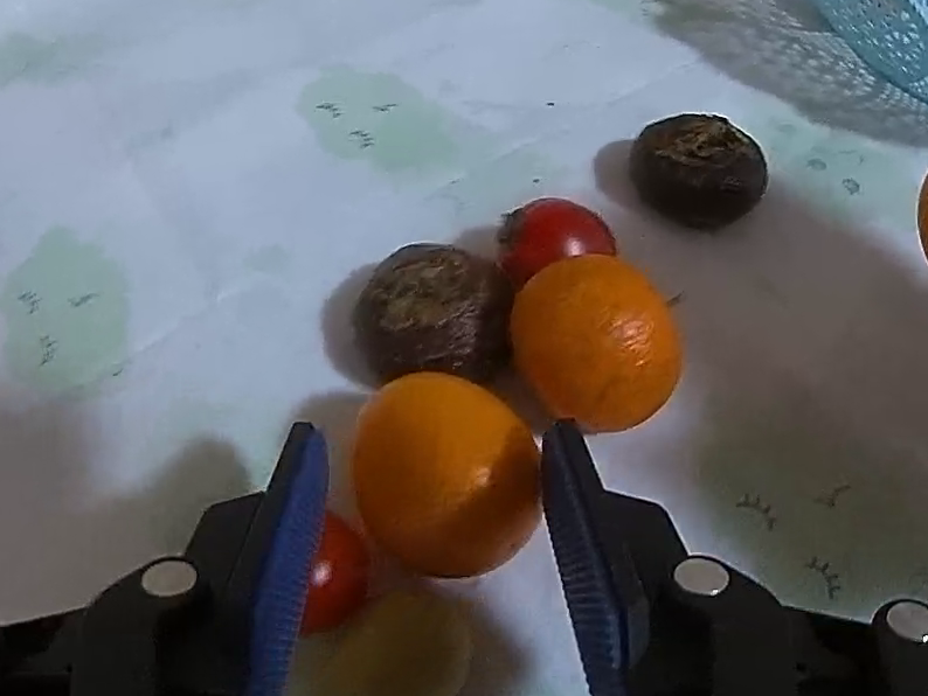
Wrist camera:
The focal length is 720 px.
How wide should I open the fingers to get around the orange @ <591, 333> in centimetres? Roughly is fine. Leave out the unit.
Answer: 3
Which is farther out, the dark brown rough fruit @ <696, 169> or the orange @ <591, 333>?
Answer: dark brown rough fruit
